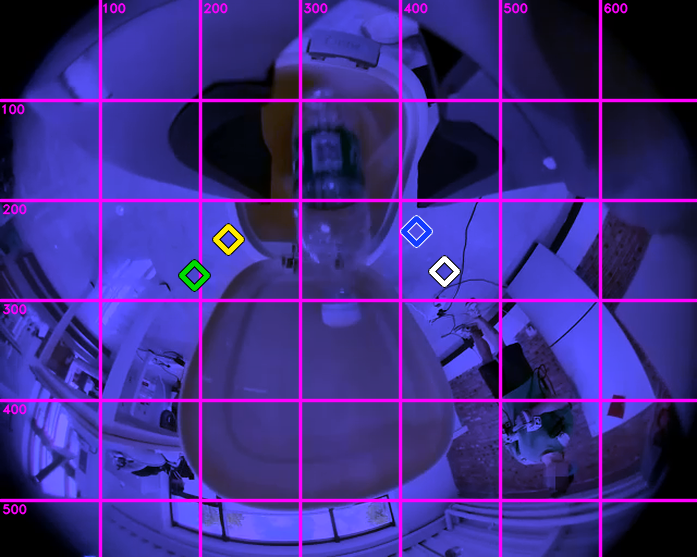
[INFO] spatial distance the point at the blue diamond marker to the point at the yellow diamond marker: 801 mm
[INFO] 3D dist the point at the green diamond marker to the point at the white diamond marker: 1342 mm
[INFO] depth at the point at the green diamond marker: 596 mm
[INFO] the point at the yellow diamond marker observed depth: 542 mm
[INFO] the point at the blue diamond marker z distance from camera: 704 mm
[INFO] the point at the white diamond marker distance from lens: 914 mm
